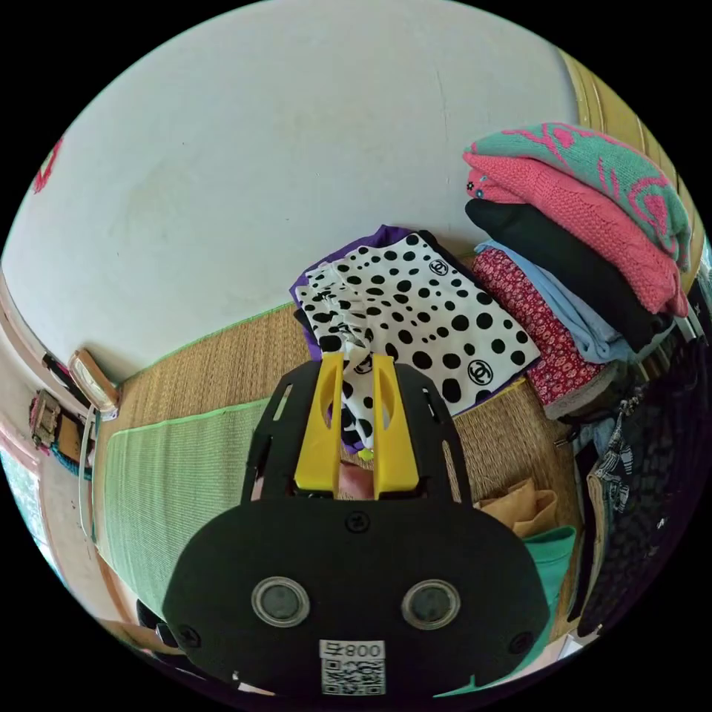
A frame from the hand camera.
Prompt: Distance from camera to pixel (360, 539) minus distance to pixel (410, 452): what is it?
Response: -2.8 cm.

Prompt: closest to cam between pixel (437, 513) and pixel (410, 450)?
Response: Pixel (437, 513).

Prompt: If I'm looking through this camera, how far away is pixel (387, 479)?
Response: 6.1 cm.

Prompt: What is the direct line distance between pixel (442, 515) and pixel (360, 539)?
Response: 2.3 cm.

